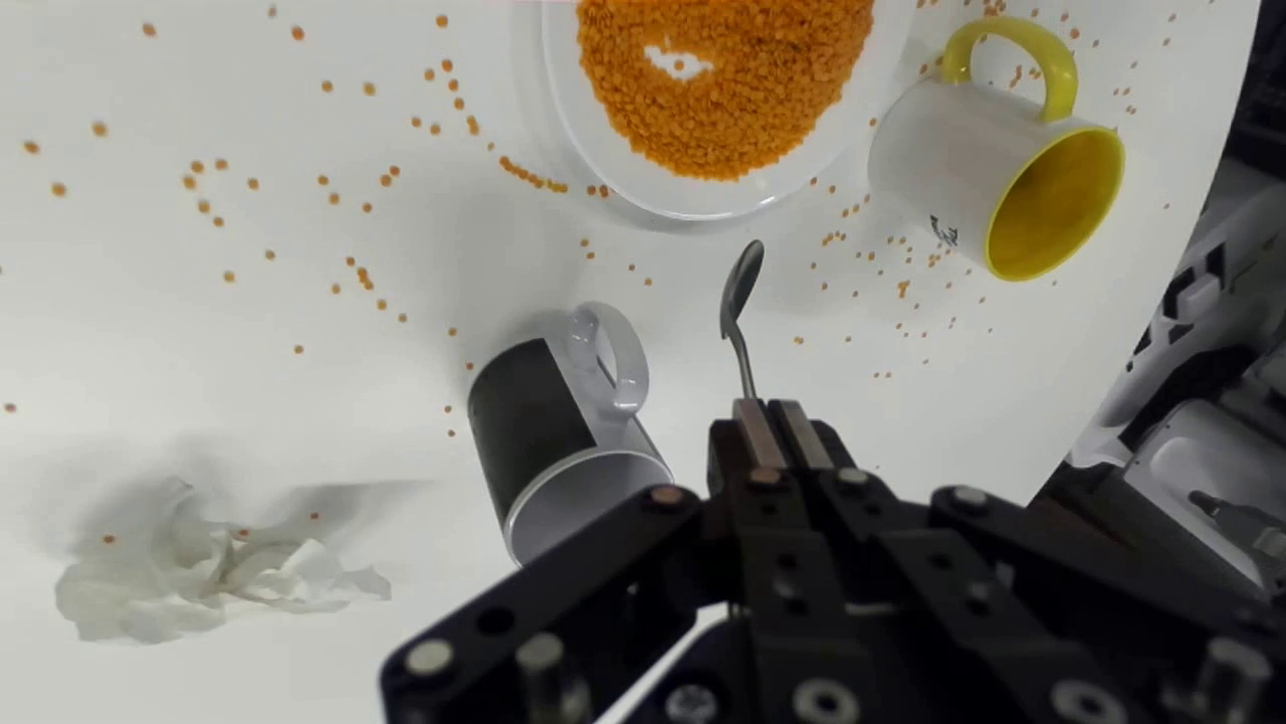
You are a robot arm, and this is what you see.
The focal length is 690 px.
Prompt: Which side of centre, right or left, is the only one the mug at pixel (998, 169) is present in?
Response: Right

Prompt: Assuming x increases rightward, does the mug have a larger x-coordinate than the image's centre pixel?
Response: Yes

